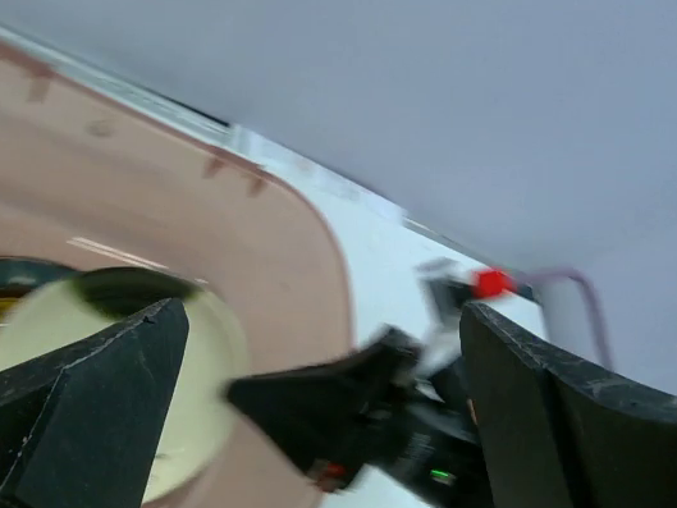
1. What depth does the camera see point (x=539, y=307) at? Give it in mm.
The depth of point (x=539, y=307) is 991 millimeters.
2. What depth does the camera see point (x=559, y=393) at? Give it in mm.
The depth of point (x=559, y=393) is 82 millimeters.
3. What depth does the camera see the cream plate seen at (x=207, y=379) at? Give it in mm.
The depth of the cream plate seen at (x=207, y=379) is 341 millimeters.
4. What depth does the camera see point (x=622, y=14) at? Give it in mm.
The depth of point (x=622, y=14) is 530 millimeters.
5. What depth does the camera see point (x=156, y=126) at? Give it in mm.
The depth of point (x=156, y=126) is 586 millimeters.
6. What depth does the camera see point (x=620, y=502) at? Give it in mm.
The depth of point (x=620, y=502) is 64 millimeters.
